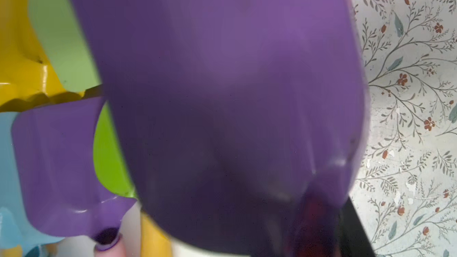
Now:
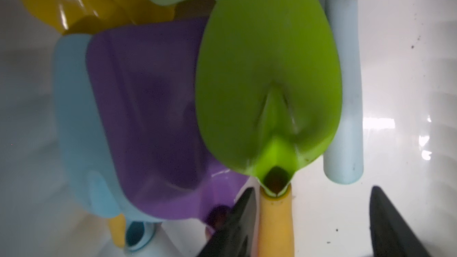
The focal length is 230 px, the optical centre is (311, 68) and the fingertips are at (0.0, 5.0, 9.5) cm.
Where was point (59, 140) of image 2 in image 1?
out of view
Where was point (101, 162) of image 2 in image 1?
[11, 200]
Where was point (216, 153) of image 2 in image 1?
[106, 184]
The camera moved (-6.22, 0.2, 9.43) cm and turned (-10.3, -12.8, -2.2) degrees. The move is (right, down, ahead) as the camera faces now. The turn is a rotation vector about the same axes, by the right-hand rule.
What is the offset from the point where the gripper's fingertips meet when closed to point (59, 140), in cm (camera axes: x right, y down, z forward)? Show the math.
Match in image 1: out of view, so can't triangulate
Estimated depth ≈ 10.9 cm
Right of the camera ≈ -12.0 cm
Down from the camera ≈ 3.2 cm
Offset = (right, down, depth) - fingertips = (-12.0, 3.2, 10.9) - (0.0, 5.0, 9.5) = (-12.0, -1.8, 1.4) cm
Between the fingers? no
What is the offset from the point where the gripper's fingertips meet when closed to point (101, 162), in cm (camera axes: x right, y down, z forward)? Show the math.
Match in image 1: (11, 200)
Lens distortion: small, but non-square pixels can throw off triangulation
Estimated depth ≈ 10.1 cm
Right of the camera ≈ -9.2 cm
Down from the camera ≈ 3.9 cm
Offset = (right, down, depth) - fingertips = (-9.2, 3.9, 10.1) - (0.0, 5.0, 9.5) = (-9.2, -1.1, 0.6) cm
Between the fingers? no
